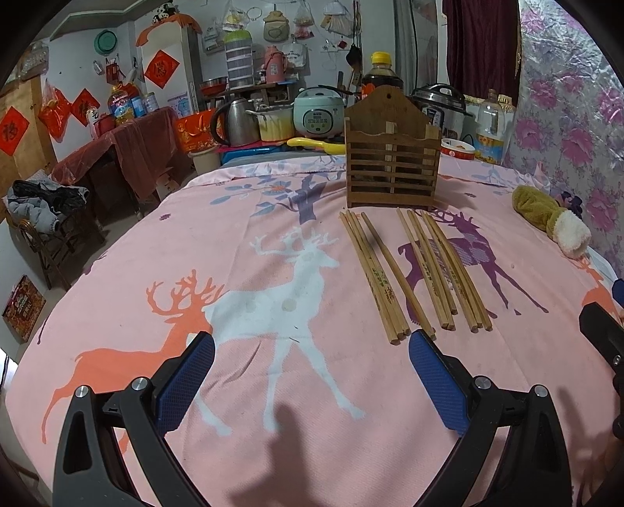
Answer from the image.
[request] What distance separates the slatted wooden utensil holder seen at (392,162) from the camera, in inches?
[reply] approx. 12.3in
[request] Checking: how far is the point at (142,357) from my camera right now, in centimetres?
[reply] approx. 15.6cm
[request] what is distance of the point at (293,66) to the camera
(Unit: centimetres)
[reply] approx. 162.5cm
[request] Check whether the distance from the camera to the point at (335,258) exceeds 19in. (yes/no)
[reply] no
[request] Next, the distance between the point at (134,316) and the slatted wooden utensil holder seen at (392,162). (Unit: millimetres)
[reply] approx. 378mm
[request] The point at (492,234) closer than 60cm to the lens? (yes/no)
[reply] yes
